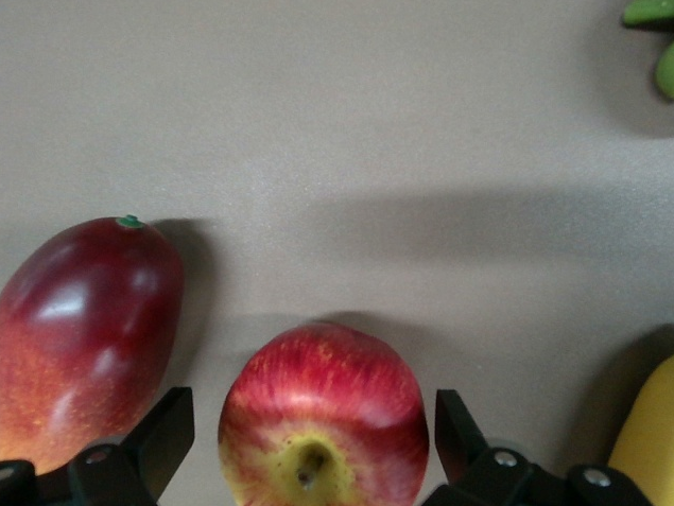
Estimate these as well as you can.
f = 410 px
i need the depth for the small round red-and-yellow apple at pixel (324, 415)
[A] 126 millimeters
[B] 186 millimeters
A
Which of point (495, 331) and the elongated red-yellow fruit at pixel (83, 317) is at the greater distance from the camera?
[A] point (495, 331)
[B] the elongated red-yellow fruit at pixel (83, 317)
A
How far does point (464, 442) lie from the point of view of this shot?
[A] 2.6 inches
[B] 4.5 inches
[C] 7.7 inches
B
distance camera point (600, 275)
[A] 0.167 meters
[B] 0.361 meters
A
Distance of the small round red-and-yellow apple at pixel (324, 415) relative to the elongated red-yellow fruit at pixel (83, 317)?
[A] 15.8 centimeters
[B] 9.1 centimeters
B
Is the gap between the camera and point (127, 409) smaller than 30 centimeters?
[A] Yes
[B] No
A
